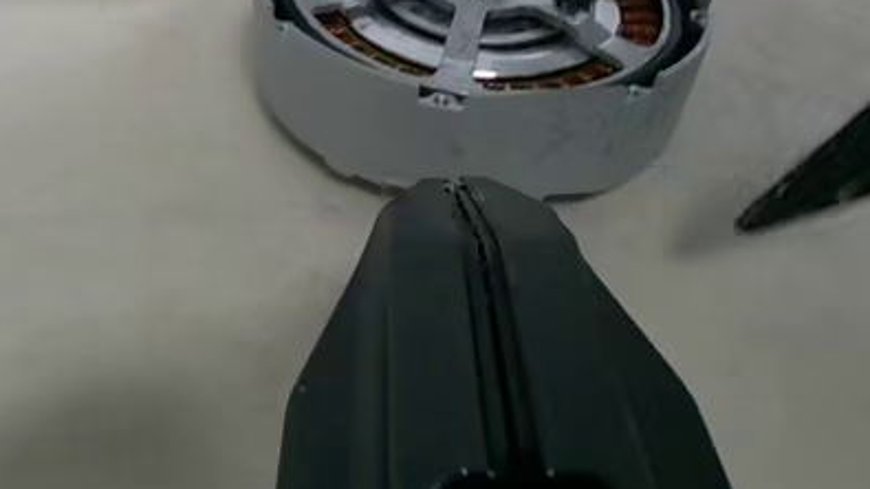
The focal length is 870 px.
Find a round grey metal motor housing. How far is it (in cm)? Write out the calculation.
Position in the image: (417, 53)
Endpoints: (257, 21), (703, 54)
Size in the image = √((703 − 257)² + (54 − 21)²) = 447 px
True size ≈ 8.3 cm
Distance = focal length × true size ÷ size in the image = 870 × 8.3 ÷ 447 = 16.2 cm
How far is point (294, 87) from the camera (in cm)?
16.1
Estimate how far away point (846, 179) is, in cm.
12.9
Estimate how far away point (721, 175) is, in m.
0.17
